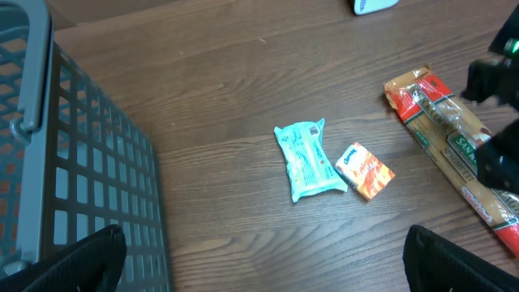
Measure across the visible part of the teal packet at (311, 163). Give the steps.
Actual span ≈ 11.8 cm
Endpoints: (301, 122), (319, 192)
Span in pixels = √((319 - 301)² + (192 - 122)²) = 72 px
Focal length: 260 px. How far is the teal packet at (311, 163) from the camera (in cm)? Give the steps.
Depth = focal length · actual span / span in pixels = 260 · 11.8 / 72 = 42.6 cm
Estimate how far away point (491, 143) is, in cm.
26.7
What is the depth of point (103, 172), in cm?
27.4
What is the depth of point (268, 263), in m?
0.387
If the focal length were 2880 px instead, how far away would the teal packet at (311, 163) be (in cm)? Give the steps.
Depth = focal length · actual span / span in pixels = 2880 · 11.8 / 72 = 472.0 cm
